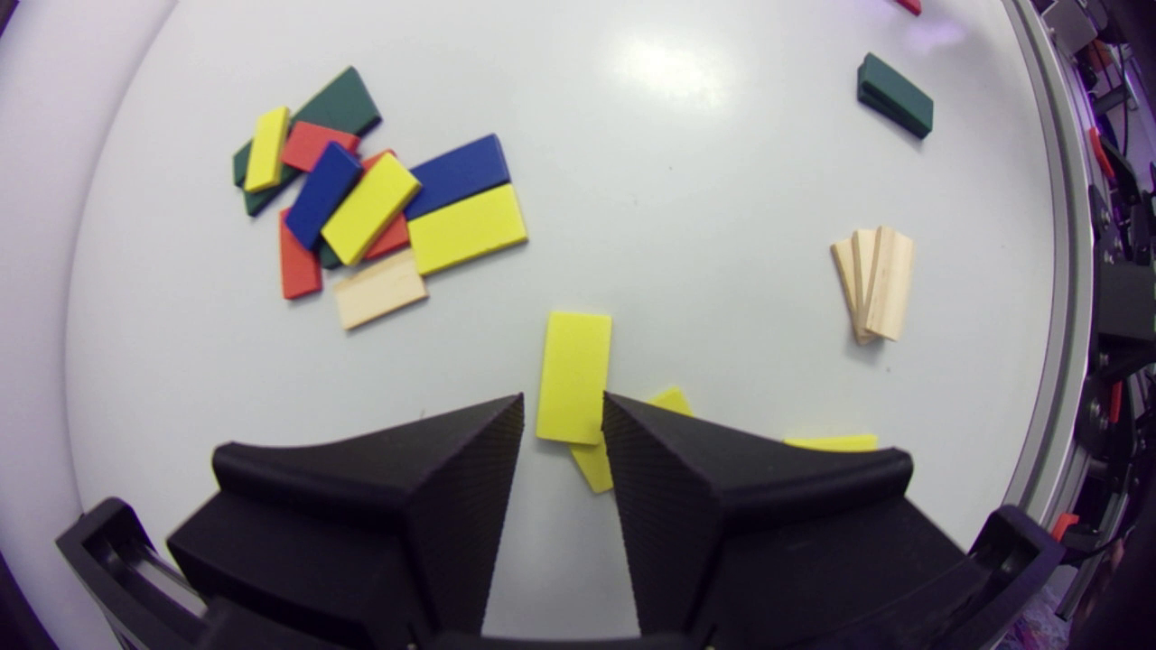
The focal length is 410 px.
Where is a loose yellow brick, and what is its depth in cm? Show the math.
Pixel: (574, 374)
Endpoints: (568, 442), (579, 314)
Apparent size = √((579 - 568)² + (442 - 314)²) = 128 px
Real size ≈ 4.2 cm
Depth = focal length · real size / apparent size = 410 · 4.2 / 128 = 13.5 cm
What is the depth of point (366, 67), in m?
0.16
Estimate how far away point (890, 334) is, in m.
0.11
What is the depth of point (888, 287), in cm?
11.4
